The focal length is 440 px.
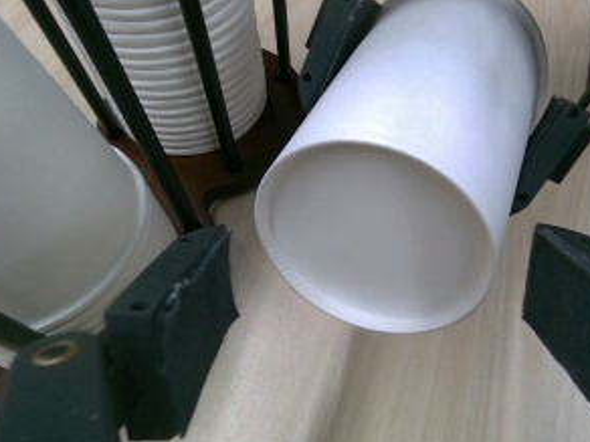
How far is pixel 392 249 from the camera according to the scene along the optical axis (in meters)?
0.10

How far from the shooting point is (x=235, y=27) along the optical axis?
0.18 metres

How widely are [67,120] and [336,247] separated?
3.00 inches

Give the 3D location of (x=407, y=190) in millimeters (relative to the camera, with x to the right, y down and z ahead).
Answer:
(22, -6, 84)

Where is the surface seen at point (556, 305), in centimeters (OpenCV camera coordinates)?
(5.1, 1.6, 8.0)

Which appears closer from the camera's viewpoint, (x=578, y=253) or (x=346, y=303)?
(x=578, y=253)

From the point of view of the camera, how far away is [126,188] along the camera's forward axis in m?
0.14

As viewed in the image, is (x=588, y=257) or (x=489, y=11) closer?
(x=588, y=257)

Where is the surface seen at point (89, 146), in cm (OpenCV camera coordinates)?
(-5.6, -2.0, 12.5)

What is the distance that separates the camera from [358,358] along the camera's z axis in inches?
6.72

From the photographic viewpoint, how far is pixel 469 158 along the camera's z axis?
8.2 cm

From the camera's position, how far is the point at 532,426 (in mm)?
152

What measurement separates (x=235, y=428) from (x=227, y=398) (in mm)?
11

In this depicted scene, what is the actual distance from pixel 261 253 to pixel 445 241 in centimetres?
12.0

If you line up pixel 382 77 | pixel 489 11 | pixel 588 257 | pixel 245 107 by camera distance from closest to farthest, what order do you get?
pixel 588 257
pixel 382 77
pixel 489 11
pixel 245 107

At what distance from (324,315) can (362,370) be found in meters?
0.03

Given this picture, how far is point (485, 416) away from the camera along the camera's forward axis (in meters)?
0.15

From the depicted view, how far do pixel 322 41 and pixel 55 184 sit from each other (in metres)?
0.09

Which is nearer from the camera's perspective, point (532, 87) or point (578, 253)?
point (578, 253)

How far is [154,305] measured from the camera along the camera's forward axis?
0.07 m

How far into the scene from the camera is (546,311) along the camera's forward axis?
84 millimetres

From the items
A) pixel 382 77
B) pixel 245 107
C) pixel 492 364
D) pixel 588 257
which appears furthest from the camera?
pixel 245 107

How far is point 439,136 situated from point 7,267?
0.10 m
